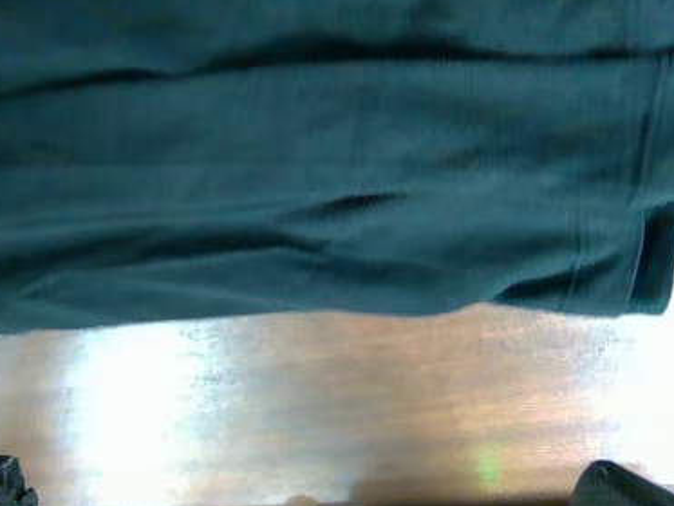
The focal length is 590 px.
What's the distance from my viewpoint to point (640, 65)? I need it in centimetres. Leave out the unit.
21.3
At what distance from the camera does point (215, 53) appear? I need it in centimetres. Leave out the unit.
24.0
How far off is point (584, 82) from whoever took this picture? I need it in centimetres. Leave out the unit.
21.7
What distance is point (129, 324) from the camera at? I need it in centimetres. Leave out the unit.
33.0
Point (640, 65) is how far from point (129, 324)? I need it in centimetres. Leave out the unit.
27.5
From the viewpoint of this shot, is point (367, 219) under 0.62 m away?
Yes.
